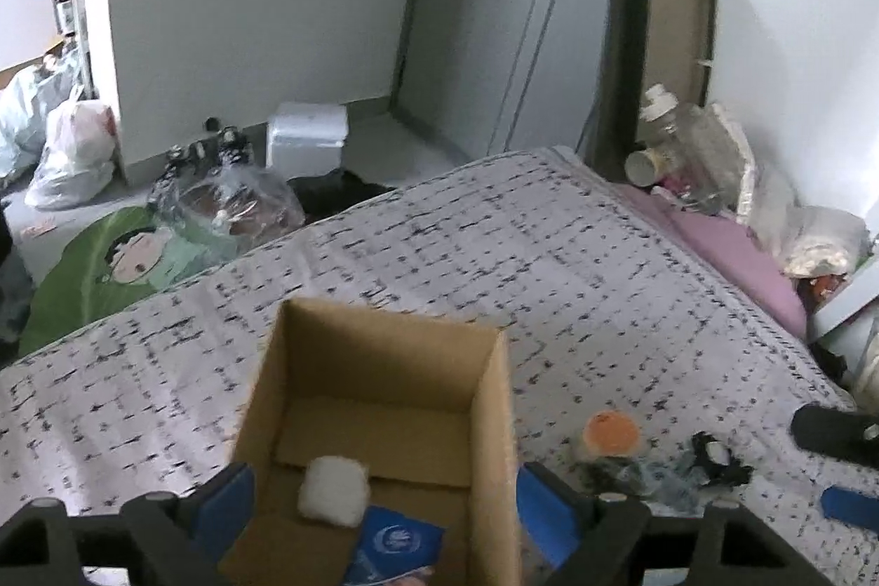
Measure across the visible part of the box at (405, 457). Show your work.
Actual size ≈ 15.4 cm
Edges: (233, 456), (516, 459)
Size in the image = √((516 − 233)² + (459 − 456)²) = 283 px
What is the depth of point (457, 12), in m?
1.24
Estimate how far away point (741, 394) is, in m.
0.45
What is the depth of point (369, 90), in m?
1.53
